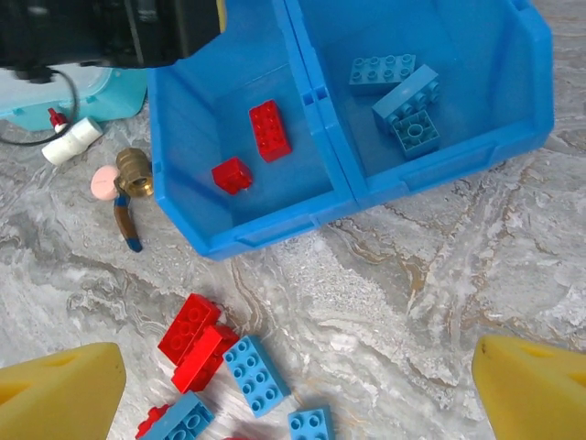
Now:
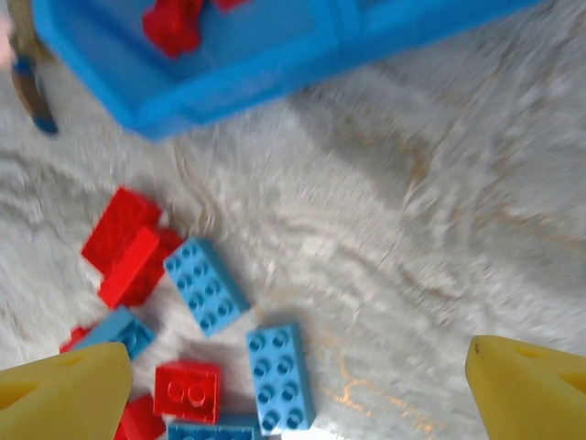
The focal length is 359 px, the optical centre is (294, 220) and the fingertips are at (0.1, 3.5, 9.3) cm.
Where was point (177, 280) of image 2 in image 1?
[234, 369]
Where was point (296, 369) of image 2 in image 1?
out of view
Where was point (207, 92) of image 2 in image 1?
[260, 230]
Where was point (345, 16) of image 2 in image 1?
[355, 185]
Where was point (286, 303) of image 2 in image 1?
[319, 390]
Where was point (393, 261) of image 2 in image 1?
[402, 355]
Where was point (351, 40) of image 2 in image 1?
[360, 198]
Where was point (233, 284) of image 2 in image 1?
[277, 373]
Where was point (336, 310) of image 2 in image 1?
[359, 396]
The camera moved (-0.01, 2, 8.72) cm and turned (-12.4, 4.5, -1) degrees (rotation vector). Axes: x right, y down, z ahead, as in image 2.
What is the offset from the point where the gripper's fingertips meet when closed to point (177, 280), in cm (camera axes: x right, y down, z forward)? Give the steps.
Same point in image 1: (234, 369)
Lens distortion: small
Without the rotation = (234, 369) rotated by (12.4, -4.5, 1) degrees = (207, 285)
Parallax in x = 207 − 177 = 30 px
Pixels from centre = 207 − 294 = -87 px
Depth = (focal length × move right − pixels from centre × move ahead) ÷ parallax = (359 × (-0.01) − (-87) × 8.72) ÷ 30 = (-3.59 − (-758.64)) ÷ 30 = 755.05 ÷ 30 = 25.2 cm
Right of the camera = (x − centre x) × depth ÷ focal length = (177 − 294) × 25.2 ÷ 359 = -8.2 cm
Down from the camera = (y − centre y) × depth ÷ focal length = (280 − 220) × 25.2 ÷ 359 = 4.2 cm
Offset = (right, down, depth) − fingertips = (-8.2, 4.2, 25.2) − (0.1, 3.5, 9.3) = (-8.3, 0.7, 15.9) cm
Would closing now pinch that exact spot? no
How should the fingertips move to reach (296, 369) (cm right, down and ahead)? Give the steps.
Same point in image 1: out of view, so can't triangulate
Depth by eye ≈ 22.2 cm
Right of the camera = (x − centre x) × depth ÷ focal length = (296 − 294) × 22.2 ÷ 359 = 0.1 cm
Down from the camera = (y − centre y) × depth ÷ focal length = (369 − 220) × 22.2 ÷ 359 = 9.2 cm
Offset = (right, down, depth) − fingertips = (0.1, 9.2, 22.2) − (0.1, 3.5, 9.3) = (0.0, 5.7, 12.9) cm
Would closing now pinch that exact spot? no
